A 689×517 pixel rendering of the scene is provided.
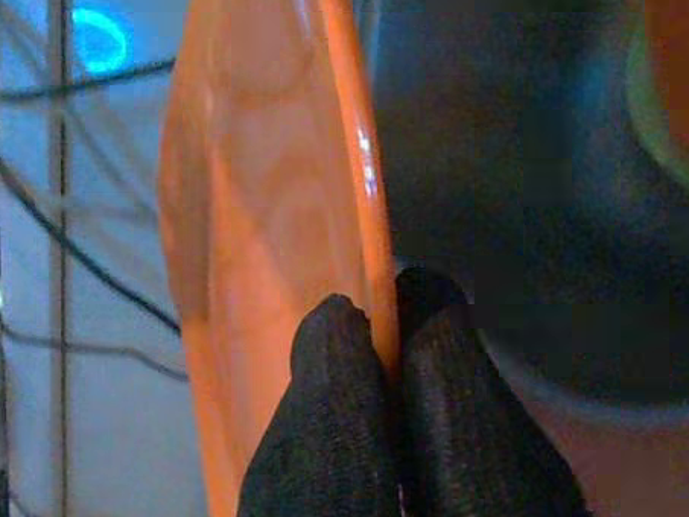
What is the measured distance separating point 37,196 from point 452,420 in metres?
0.432

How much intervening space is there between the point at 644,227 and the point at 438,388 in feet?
1.041

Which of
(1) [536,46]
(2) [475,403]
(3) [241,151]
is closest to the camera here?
(2) [475,403]

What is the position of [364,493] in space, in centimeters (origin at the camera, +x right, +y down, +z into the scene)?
(0.2, 2.3, 5.9)

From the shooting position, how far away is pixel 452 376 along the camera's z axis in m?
0.069

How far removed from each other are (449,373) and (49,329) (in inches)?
17.82

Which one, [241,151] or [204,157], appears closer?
[241,151]

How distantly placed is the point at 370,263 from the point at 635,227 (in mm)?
311

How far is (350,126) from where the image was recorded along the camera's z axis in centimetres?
8.1

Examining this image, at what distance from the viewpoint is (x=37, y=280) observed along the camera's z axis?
17.44 inches

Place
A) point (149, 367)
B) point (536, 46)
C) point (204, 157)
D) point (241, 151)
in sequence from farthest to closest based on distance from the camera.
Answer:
1. point (149, 367)
2. point (536, 46)
3. point (204, 157)
4. point (241, 151)

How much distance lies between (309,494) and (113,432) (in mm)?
495

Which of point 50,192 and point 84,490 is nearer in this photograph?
point 50,192

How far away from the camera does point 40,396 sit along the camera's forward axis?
1.532 feet

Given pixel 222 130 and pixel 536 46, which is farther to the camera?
pixel 536 46

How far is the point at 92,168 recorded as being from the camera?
1.469 ft

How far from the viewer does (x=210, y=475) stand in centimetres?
26.8

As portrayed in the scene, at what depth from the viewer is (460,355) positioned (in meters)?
0.072

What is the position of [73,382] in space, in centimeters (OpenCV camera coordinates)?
(-21.7, 10.0, 48.1)

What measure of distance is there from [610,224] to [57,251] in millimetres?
377

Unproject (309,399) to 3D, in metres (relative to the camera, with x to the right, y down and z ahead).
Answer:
(-0.004, 0.016, 0.069)

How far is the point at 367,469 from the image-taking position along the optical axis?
0.201 feet

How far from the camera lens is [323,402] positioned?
0.222 feet
